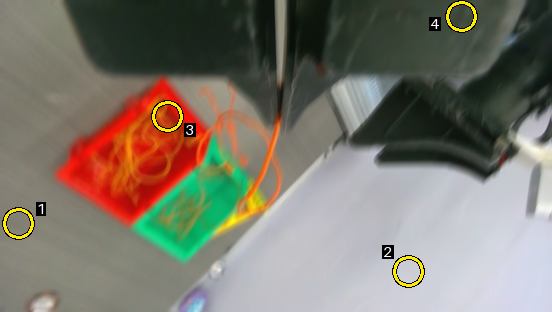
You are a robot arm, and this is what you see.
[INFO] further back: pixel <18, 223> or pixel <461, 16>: Pixel <18, 223>
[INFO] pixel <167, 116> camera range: 17.6 inches
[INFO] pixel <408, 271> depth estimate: 19.4 inches
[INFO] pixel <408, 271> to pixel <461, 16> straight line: 22.0 inches
